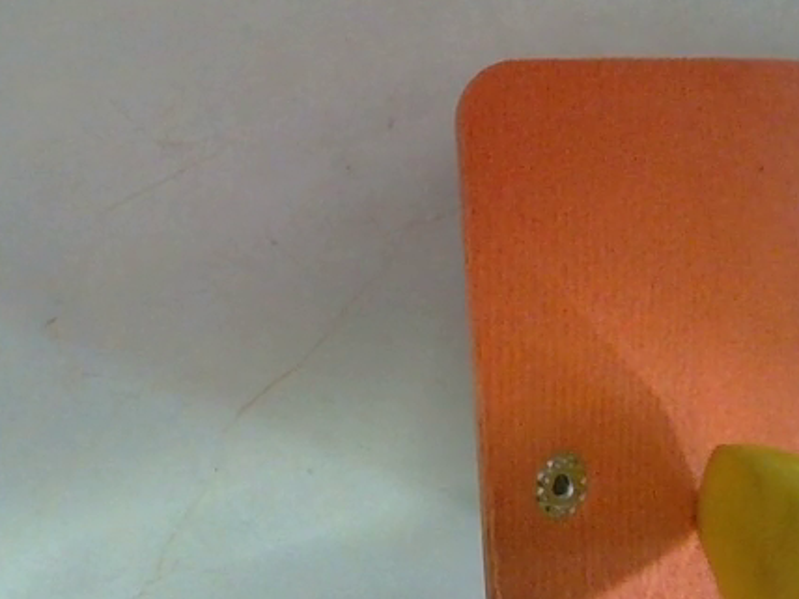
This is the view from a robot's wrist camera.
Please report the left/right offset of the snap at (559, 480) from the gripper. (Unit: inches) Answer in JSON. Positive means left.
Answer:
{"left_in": -1.1}
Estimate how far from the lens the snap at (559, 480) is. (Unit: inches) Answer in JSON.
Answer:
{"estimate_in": 3.5}
